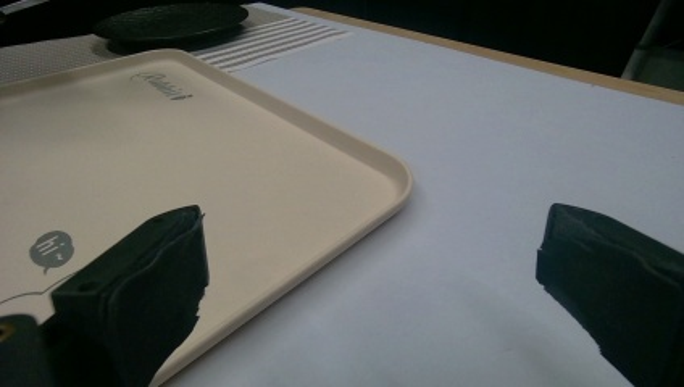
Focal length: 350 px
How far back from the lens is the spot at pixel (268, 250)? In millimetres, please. 183 mm
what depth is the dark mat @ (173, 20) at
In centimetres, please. 51.9 cm
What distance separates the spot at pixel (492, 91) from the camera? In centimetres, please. 34.0 cm
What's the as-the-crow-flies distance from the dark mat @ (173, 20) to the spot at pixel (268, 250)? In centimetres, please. 49.1 cm
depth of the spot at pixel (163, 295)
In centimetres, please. 6.9 cm
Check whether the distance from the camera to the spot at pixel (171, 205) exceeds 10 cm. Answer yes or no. Yes
